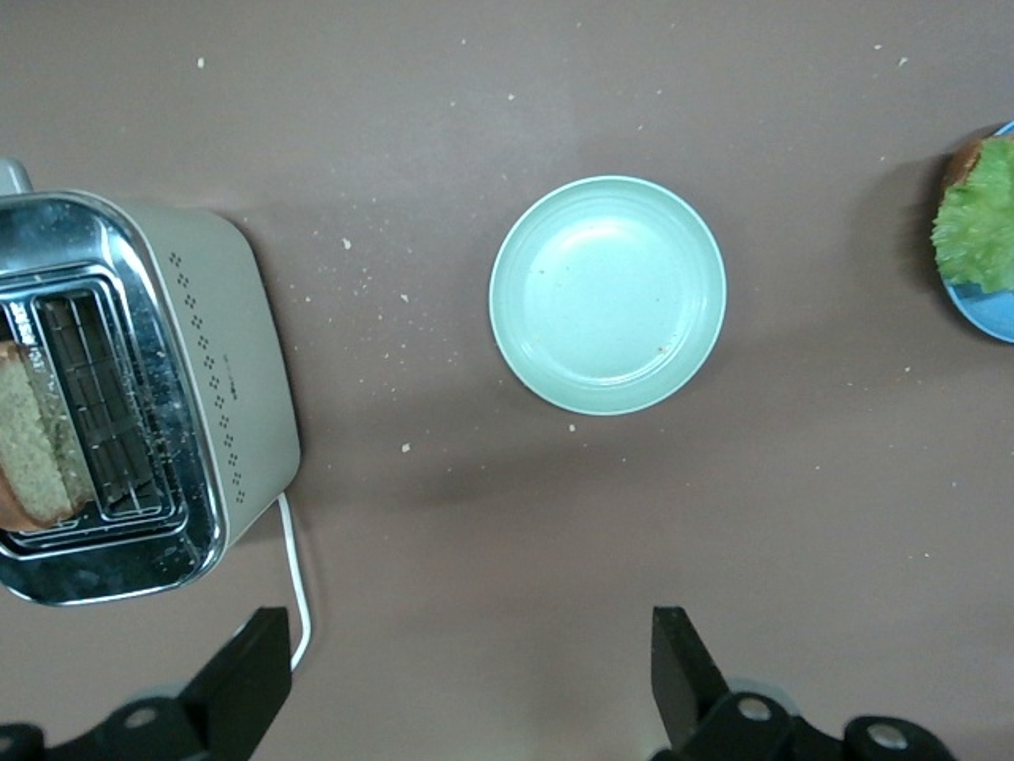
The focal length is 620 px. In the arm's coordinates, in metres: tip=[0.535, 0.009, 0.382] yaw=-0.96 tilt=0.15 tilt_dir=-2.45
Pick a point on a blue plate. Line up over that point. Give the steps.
Blue plate: at (607, 286)
Spot straight below the gripper: (494, 354)
Error right in the picture ≈ 0.099 m
Error up in the picture ≈ 0.058 m
Picture right, in the arm's axes = (cos(yaw), sin(yaw)) = (cos(-0.96), sin(-0.96)) = (0.574, -0.819)
Picture up, in the arm's axes = (-sin(yaw), cos(yaw)) = (0.819, 0.574)
Move = error right × picture right + error up × picture up = 0.099 × (0.574, -0.819) + 0.058 × (0.819, 0.574) = (0.104, -0.048) m
New position = tip + move = (0.535, 0.009) + (0.104, -0.048) = (0.639, -0.039) m
Length of the move = √(0.104² + (-0.048)²) = 0.115 m
Already lined up (within 0.02 m)? 0.115 ≥ 0.02, so no
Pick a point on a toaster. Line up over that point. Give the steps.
Toaster: at (135, 302)
Spot straight below the gripper: (494, 354)
Error right in the picture ≈ -0.200 m
Error up in the picture ≈ 0.069 m
Picture right, in the arm's axes = (cos(yaw), sin(yaw)) = (cos(-0.96), sin(-0.96)) = (0.574, -0.819)
Picture up, in the arm's axes = (-sin(yaw), cos(yaw)) = (0.819, 0.574)
Move = error right × picture right + error up × picture up = -0.200 × (0.574, -0.819) + 0.069 × (0.819, 0.574) = (-0.058, 0.203) m
New position = tip + move = (0.535, 0.009) + (-0.058, 0.203) = (0.477, 0.212) m
Length of the move = √((-0.058)² + 0.203²) = 0.211 m
Already lined up (within 0.02 m)? 0.211 ≥ 0.02, so no
